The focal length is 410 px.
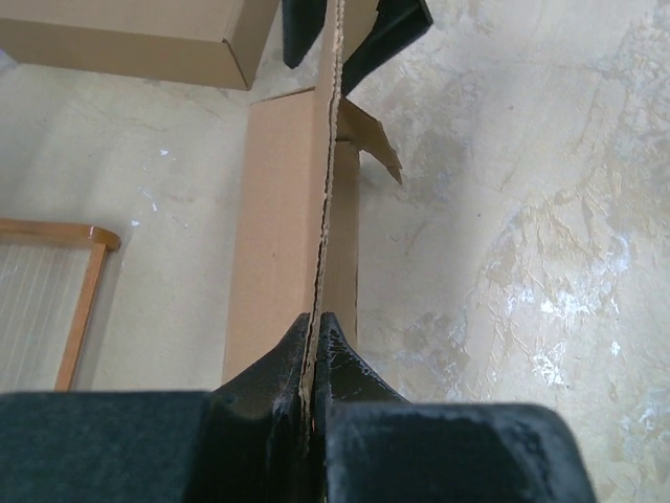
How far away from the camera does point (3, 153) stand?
0.390 meters

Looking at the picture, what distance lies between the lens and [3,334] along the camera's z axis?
33.6 cm

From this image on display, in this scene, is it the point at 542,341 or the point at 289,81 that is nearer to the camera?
the point at 542,341

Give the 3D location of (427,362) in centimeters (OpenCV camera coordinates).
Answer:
(6.5, 8.0, 30.4)

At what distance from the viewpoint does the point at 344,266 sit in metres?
0.322

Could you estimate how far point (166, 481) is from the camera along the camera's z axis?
0.094ft

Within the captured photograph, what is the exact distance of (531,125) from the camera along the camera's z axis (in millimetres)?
352

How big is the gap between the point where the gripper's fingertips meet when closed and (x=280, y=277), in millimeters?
82

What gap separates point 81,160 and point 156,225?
10.8 cm

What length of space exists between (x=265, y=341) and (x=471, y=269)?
0.179 meters

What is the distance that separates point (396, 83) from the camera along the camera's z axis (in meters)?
0.375

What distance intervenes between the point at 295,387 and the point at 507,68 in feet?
1.260

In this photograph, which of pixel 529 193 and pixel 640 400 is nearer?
pixel 640 400

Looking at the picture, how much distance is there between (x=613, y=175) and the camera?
333mm

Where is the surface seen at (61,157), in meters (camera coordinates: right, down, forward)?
(-0.266, -0.092, 0.383)

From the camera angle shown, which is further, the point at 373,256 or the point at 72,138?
the point at 72,138

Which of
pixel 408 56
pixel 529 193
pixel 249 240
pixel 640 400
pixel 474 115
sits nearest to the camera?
pixel 249 240

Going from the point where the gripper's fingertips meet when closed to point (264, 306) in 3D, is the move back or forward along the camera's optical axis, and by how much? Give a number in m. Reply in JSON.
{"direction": "forward", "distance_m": 0.076}

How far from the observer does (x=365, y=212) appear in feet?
1.120

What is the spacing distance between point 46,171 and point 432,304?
1.226 feet

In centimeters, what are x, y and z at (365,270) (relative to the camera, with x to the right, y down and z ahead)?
(2.0, 1.3, 32.7)

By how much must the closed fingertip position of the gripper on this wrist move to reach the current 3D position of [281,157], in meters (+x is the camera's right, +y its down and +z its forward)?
(-0.028, -0.084, 0.099)

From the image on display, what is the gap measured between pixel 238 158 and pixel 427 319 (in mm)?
216

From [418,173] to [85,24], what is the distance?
314mm

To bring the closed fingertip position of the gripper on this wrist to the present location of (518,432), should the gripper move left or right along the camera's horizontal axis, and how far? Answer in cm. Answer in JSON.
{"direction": "right", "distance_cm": 2.2}

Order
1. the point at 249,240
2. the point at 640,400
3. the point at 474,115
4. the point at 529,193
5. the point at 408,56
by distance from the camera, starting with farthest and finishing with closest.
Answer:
1. the point at 408,56
2. the point at 474,115
3. the point at 529,193
4. the point at 640,400
5. the point at 249,240

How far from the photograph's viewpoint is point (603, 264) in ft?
1.028
